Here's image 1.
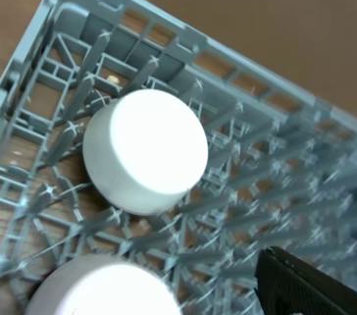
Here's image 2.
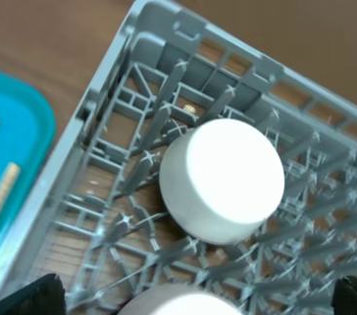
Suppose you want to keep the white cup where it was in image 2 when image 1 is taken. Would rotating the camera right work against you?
Yes.
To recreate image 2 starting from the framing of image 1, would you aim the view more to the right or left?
Left.
